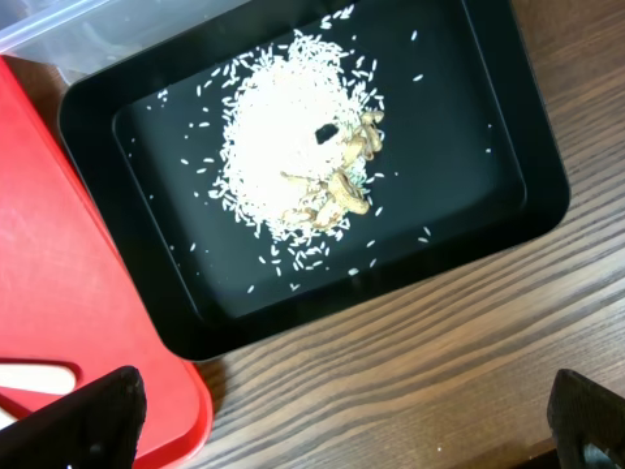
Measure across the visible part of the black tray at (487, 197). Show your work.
Real size: about 27.0 cm
Edges: (106, 225), (529, 69)
Size in pixels = sqrt((529 - 106)^2 + (225 - 69)^2) = 451 px
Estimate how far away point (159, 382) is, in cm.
31.6
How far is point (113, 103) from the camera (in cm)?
27.5
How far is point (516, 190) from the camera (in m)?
0.28
